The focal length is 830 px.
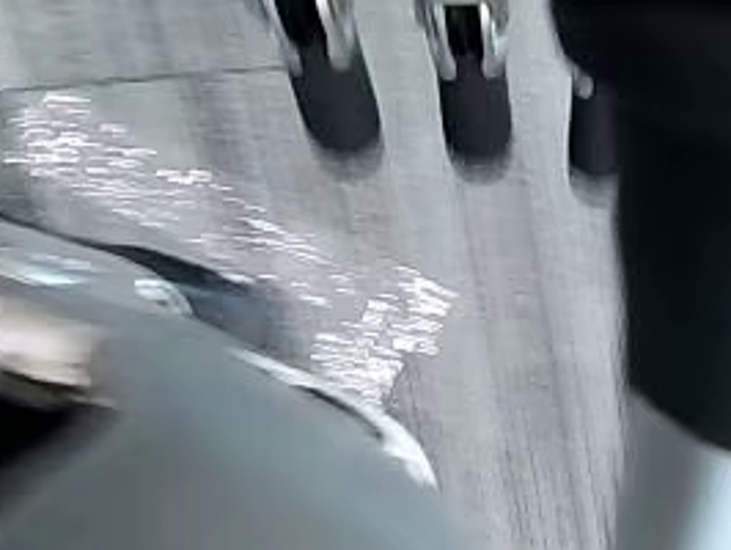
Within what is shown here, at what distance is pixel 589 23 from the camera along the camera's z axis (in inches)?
2.48

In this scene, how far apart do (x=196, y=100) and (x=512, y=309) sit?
0.868ft

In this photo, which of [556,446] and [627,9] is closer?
[627,9]

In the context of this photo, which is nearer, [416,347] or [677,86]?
[677,86]

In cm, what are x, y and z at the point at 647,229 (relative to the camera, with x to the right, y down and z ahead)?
(2.3, -0.4, 6.8)

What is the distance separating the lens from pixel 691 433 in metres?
0.069

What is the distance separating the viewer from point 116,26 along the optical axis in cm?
61.4

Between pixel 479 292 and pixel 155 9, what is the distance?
11.21 inches

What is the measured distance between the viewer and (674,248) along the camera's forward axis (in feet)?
0.212

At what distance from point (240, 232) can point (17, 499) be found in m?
0.511

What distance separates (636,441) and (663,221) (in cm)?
3.0

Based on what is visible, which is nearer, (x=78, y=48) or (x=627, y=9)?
(x=627, y=9)

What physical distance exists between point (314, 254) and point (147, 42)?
0.554ft

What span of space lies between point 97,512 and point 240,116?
51.7 cm

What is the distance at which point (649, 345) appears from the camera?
0.230 ft

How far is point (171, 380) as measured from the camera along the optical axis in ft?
0.535

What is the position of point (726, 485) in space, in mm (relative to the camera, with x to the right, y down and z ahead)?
(32, 18, 68)

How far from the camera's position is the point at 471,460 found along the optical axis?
26.48 inches

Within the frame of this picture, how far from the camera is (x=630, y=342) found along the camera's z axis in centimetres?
7.5

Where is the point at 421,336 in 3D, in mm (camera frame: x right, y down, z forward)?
(44, 48, 654)

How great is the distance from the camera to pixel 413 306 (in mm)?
649
